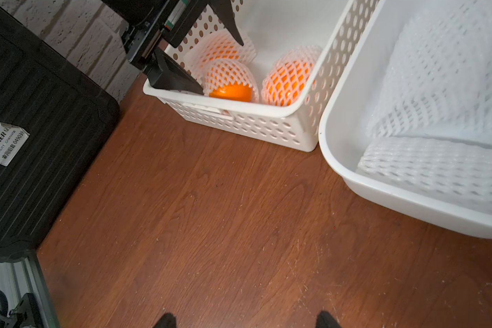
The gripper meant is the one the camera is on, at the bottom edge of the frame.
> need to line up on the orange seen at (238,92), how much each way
0.012 meters left and 0.064 meters up, roughly.
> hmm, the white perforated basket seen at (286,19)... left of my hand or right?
The white perforated basket seen at (286,19)? right.
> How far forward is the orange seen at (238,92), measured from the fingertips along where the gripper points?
Something like 0.238 meters.
